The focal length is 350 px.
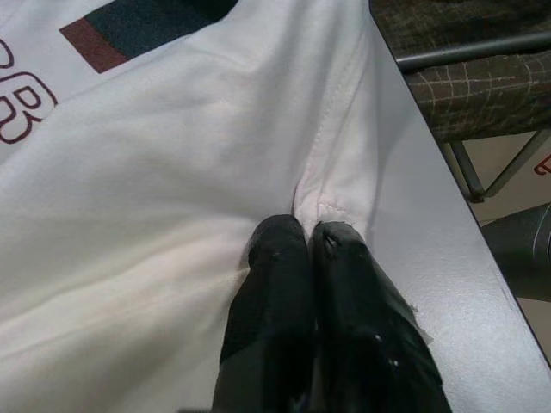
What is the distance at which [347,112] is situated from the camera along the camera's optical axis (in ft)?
0.365

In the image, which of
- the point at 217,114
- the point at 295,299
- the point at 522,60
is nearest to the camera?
the point at 295,299

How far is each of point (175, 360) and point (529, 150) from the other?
2.825 ft

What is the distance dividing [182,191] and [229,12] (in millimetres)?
65

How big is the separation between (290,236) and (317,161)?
0.032 metres

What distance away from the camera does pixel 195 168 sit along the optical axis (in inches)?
3.62

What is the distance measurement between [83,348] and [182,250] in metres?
0.030

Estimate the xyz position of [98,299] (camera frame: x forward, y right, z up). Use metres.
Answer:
(0.081, -0.041, -0.021)

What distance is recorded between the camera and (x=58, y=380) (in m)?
0.073

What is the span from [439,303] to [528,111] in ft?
1.895

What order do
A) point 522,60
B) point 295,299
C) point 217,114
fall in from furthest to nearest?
1. point 522,60
2. point 217,114
3. point 295,299

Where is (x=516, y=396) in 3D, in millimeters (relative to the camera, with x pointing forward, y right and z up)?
(85, 60, -46)

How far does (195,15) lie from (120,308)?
3.70 inches

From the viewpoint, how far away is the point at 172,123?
9.1 cm

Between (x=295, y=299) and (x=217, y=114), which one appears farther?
(x=217, y=114)

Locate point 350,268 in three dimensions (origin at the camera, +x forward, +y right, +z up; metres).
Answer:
(0.072, 0.016, -0.012)

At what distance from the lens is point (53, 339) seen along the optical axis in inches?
2.95

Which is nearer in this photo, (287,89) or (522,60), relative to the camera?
(287,89)

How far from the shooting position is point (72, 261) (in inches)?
3.27

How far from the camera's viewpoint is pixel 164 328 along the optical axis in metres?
0.082

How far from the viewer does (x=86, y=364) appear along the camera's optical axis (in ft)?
0.247

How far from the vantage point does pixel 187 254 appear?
8.9 cm

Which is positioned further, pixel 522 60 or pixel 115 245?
pixel 522 60
